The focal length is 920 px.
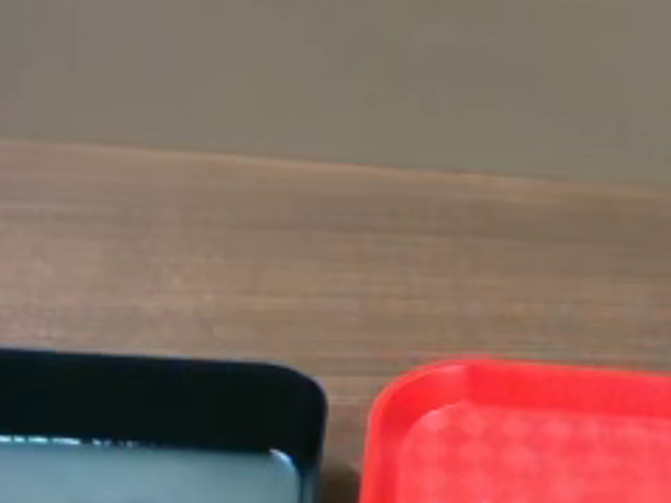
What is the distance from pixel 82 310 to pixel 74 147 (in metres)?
0.192

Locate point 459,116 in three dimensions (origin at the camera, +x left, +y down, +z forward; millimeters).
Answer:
(-82, -88, 595)

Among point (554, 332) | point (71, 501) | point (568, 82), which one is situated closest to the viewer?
point (71, 501)

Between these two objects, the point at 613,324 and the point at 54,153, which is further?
the point at 54,153

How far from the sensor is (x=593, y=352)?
431 mm

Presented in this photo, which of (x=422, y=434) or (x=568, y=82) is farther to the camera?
(x=568, y=82)

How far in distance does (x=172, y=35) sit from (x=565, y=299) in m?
0.287

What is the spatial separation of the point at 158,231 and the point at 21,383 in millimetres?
180

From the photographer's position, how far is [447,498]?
341mm

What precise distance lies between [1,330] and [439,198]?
260 millimetres

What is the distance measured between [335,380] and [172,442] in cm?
7.8

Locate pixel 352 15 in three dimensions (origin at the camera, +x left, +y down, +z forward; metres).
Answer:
(-0.013, -0.144, 0.566)

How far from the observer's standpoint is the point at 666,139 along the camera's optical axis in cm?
59.6

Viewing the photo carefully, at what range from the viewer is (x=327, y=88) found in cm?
59.1

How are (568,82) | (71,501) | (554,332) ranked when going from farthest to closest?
(568,82)
(554,332)
(71,501)

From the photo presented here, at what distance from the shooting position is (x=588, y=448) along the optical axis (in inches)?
14.41

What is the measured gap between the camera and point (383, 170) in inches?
23.97

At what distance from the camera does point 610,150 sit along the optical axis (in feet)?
1.974

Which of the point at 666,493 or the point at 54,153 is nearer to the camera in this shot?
the point at 666,493

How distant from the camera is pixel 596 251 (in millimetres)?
521

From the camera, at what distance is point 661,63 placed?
0.568 metres

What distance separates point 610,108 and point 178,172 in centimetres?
28.0

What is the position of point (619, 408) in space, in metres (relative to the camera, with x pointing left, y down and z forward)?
(-0.124, 0.069, 0.384)
